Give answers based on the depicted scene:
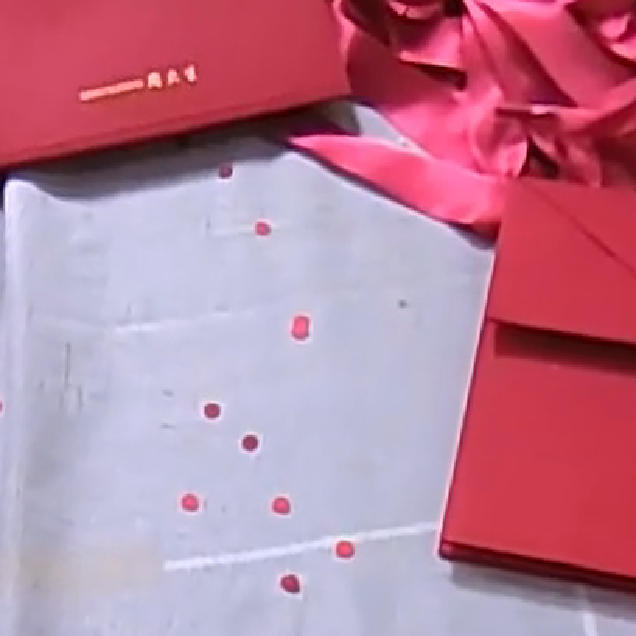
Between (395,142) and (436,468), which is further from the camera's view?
(395,142)

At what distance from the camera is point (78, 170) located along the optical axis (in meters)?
0.45

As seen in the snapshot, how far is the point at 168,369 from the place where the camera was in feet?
1.29

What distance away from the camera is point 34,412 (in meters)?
0.37

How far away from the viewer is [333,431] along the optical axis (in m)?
0.38

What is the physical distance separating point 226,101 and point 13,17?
8.5 cm

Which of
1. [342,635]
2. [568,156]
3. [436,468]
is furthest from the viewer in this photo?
[568,156]

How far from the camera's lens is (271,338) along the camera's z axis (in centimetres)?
40.3

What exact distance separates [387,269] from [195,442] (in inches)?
3.54

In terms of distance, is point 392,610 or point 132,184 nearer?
point 392,610

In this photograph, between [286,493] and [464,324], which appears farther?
[464,324]

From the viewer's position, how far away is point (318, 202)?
1.438ft

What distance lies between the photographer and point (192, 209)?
0.44 m

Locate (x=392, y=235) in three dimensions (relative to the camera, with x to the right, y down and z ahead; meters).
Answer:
(0.024, -0.027, 0.426)

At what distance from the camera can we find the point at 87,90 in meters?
0.45

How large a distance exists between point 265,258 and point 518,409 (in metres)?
0.10

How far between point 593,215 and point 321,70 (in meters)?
0.11

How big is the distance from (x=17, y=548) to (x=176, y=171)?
16.2 centimetres

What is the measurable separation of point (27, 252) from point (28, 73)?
0.08 metres

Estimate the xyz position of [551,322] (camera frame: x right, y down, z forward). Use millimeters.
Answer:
(69, 2, 384)

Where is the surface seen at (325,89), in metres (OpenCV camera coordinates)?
(0.002, -0.081, 0.462)

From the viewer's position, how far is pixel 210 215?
0.44 m

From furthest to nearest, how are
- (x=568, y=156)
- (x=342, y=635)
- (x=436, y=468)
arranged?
(x=568, y=156) > (x=436, y=468) > (x=342, y=635)
